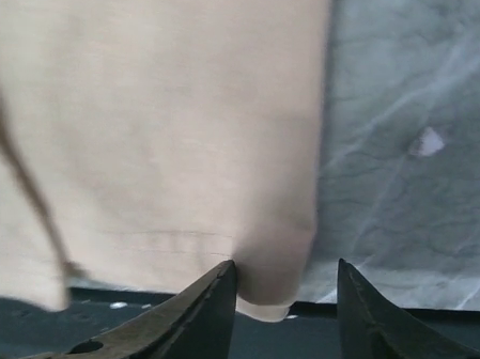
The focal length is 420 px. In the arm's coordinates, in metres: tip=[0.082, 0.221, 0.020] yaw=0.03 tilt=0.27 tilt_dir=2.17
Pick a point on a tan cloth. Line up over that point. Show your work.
Tan cloth: at (157, 90)
Spot straight below the gripper: (289, 258)
Gap right in the image ≈ -0.039 m
Gap up in the image ≈ 0.061 m
Image right, in the arm's axes = (cos(yaw), sin(yaw)) = (cos(0.03), sin(0.03)) = (1.000, 0.030)
Image up, in the arm's axes = (-sin(yaw), cos(yaw)) = (-0.030, 1.000)
Move = gap right × image right + gap up × image up = -0.039 × (1.000, 0.030) + 0.061 × (-0.030, 1.000) = (-0.041, 0.060) m
Goal = tip + move = (0.082, 0.221) + (-0.041, 0.060) = (0.041, 0.281) m
Distance to move = √((-0.041)² + 0.060²) = 0.073 m
Lined up already (within 0.02 m)? 0.073 ≥ 0.02, so no
